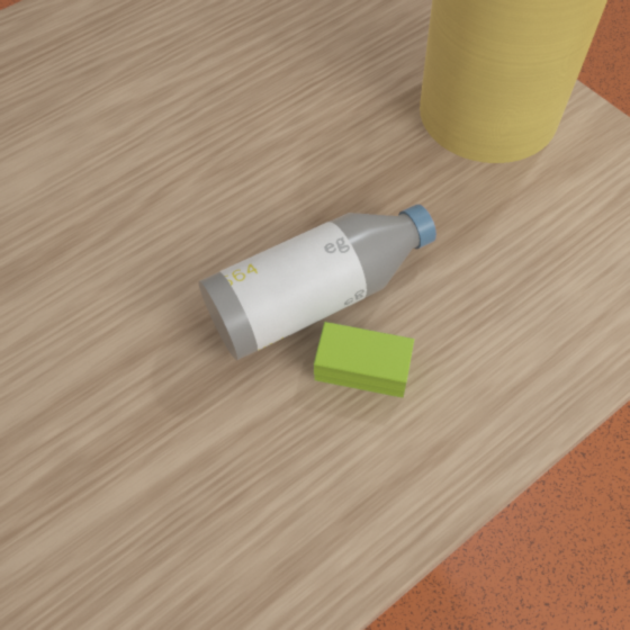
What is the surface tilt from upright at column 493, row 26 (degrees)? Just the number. 0
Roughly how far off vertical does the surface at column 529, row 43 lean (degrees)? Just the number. 0
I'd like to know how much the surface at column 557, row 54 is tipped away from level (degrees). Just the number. 89
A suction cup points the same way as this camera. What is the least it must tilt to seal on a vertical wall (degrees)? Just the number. 60
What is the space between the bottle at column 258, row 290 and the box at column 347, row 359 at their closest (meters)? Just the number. 0.004
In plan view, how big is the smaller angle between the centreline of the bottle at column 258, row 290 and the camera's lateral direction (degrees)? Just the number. 29
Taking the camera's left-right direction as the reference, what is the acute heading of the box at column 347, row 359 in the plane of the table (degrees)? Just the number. 13
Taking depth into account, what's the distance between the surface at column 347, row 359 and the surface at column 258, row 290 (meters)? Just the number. 0.074
